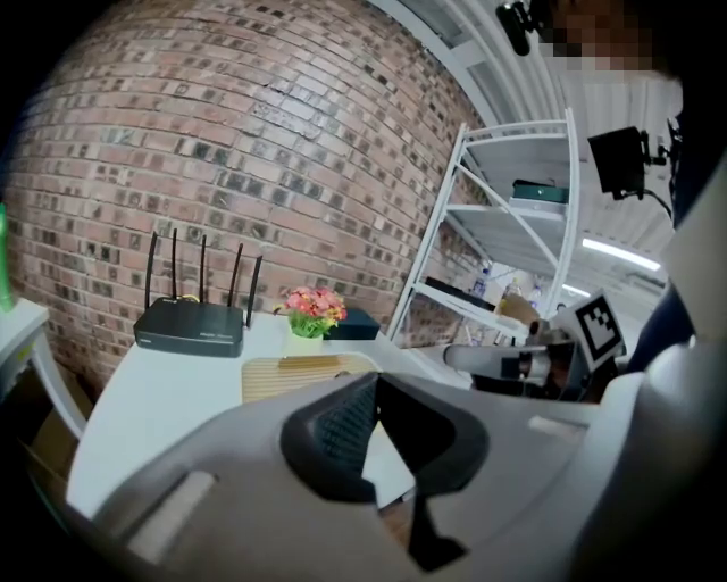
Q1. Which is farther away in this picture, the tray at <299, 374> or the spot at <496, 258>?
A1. spot at <496, 258>

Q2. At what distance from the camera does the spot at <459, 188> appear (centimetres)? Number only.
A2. 84.1

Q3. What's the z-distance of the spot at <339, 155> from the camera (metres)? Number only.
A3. 0.491

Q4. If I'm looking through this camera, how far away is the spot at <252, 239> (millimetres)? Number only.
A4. 452

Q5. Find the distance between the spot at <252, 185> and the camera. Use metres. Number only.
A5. 0.398

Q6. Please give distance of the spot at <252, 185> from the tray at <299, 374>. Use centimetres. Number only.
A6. 51.9

